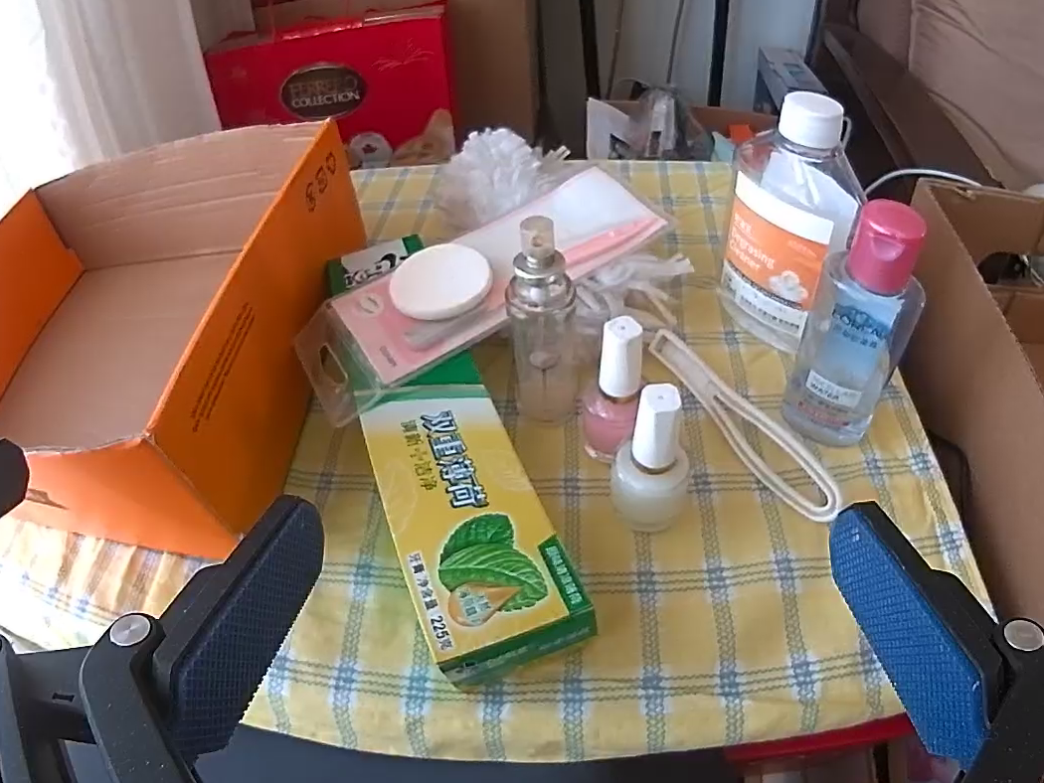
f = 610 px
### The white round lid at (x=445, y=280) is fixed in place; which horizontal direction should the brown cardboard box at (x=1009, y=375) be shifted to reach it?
left

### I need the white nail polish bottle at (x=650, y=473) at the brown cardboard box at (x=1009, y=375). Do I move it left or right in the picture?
right

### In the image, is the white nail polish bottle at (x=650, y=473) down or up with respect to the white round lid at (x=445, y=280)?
down

